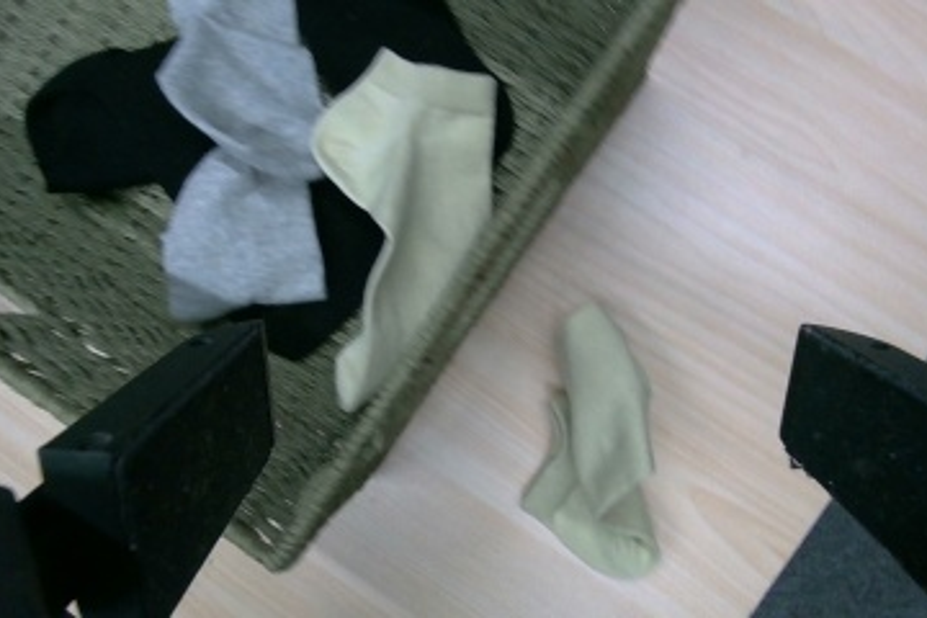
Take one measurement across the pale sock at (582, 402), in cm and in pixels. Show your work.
Physical span: about 13.1 cm
Endpoints: (577, 313), (593, 568)
Apparent span = sqrt((593 - 577)^2 + (568 - 313)^2) = 256 px
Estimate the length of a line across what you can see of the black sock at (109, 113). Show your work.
Physical span: about 7.2 cm
Endpoints: (88, 58), (136, 183)
Apparent span = sqrt((136 - 88)^2 + (183 - 58)^2) = 134 px
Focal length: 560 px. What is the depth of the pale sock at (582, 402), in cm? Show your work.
Distance = focal length * physical span / apparent span = 560 * 13.1 / 256 = 28.7 cm
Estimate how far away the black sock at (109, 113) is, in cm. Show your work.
Distance = focal length * physical span / apparent span = 560 * 7.2 / 134 = 30.1 cm
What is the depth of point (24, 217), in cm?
31.3
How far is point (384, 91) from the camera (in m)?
0.270
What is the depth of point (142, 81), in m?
0.287
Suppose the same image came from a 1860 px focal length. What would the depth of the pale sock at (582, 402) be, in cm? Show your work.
Distance = focal length * physical span / apparent span = 1860 * 13.1 / 256 = 95.2 cm
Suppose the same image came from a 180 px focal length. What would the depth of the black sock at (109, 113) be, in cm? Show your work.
Distance = focal length * physical span / apparent span = 180 * 7.2 / 134 = 9.7 cm
